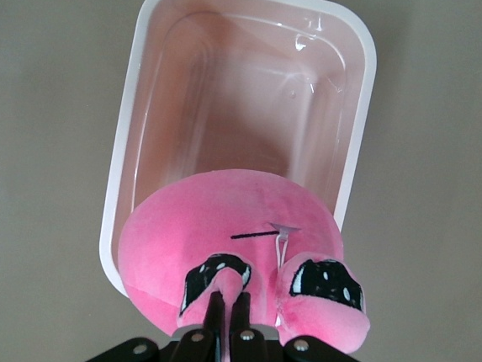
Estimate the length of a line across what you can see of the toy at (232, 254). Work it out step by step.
Physical size ≈ 14.9 cm
Opposite edges: (119, 243), (347, 266)
Apparent size = sqrt((347 - 119)^2 + (266 - 243)^2) = 229 px
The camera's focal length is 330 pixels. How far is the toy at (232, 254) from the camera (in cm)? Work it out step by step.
Distance = focal length * physical size / apparent size = 330 * 14.9 / 229 = 21.5 cm
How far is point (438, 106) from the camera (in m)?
0.462
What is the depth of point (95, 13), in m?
0.435
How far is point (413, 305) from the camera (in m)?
0.486
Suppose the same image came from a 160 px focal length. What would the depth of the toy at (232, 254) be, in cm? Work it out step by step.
Distance = focal length * physical size / apparent size = 160 * 14.9 / 229 = 10.4 cm
